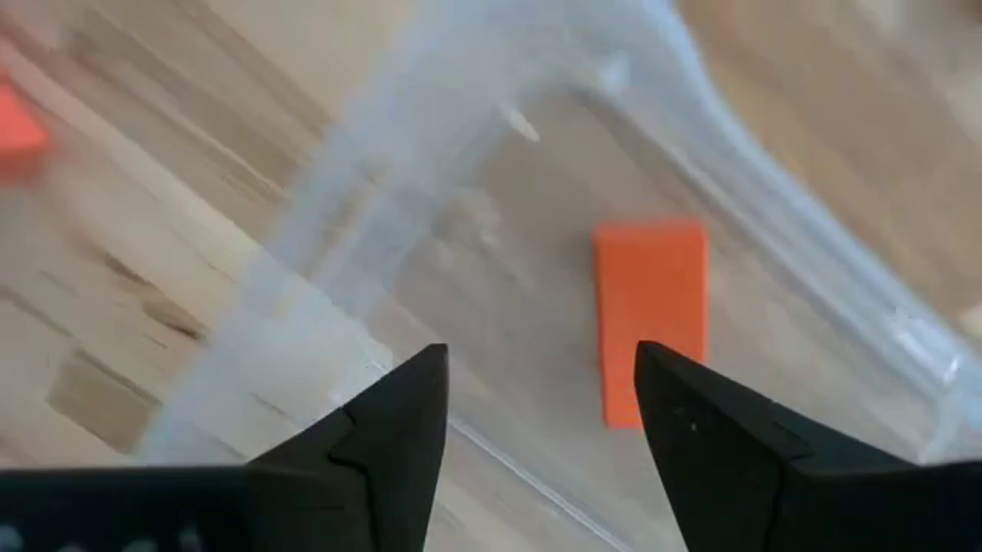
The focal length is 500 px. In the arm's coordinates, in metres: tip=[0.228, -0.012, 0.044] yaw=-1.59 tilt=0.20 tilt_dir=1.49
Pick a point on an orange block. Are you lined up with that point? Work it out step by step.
Orange block: pixel (649, 319)
Where the gripper would land: (568, 277)
Gap right in the image ≈ 0.025 m
Gap up in the image ≈ -0.011 m
Image right, in the arm's axes = (cos(yaw), sin(yaw)) = (cos(-1.59), sin(-1.59)) = (-0.019, -1.000)
Image up, in the arm's axes = (-sin(yaw), cos(yaw)) = (1.000, -0.019)
Move = gap right · image right + gap up · image up = 0.025 · (-0.019, -1.000) + (-0.011) · (1.000, -0.019) = (-0.011, -0.025) m
Goal = tip + move = (0.228, -0.012) + (-0.011, -0.025) = (0.217, -0.037) m
Distance to move = √((-0.011)² + (-0.025)²) = 0.027 m
Lined up (within 0.02 m)? 0.027 ≥ 0.02, so no
